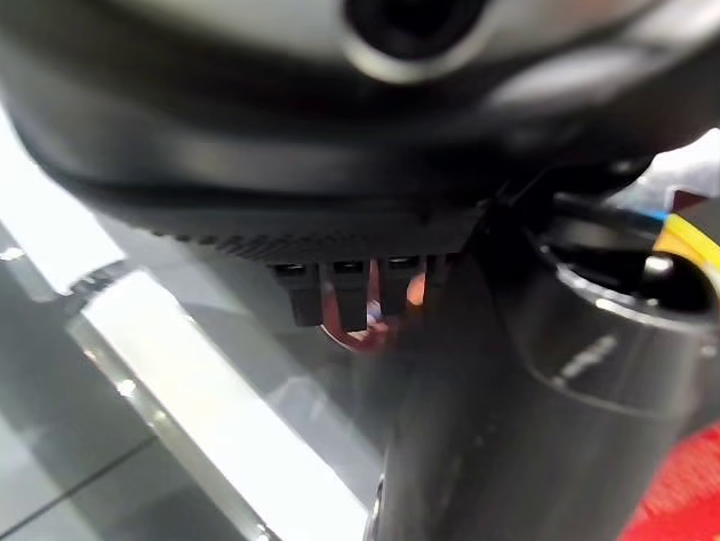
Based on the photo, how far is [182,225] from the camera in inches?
2.69

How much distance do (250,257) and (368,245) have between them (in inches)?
1.19

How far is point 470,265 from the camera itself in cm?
6.4

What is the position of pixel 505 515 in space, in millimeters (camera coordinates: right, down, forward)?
(27, 45, 61)

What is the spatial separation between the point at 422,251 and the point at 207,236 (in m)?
0.051

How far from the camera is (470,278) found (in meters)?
0.063

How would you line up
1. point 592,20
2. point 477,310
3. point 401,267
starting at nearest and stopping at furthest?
point 592,20 < point 477,310 < point 401,267

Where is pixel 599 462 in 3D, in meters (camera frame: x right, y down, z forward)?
(0.038, 0.031, 0.052)

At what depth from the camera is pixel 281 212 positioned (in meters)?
0.065

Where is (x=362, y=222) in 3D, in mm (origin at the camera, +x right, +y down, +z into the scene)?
(1, -10, 70)

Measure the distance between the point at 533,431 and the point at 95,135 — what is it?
0.270 feet

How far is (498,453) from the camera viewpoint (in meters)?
0.060

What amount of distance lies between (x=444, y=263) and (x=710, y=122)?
0.247ft

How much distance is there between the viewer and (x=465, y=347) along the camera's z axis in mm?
63

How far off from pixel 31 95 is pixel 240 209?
3.1 centimetres

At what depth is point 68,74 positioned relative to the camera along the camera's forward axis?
0.159 ft

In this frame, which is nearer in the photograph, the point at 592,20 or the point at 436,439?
the point at 592,20

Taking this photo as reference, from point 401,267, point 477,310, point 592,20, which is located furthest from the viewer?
point 401,267

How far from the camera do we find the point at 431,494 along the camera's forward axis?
0.239ft

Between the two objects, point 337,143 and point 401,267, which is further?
point 401,267

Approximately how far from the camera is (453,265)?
0.233ft

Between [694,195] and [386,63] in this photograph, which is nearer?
[386,63]

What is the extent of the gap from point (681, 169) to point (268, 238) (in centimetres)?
8.2
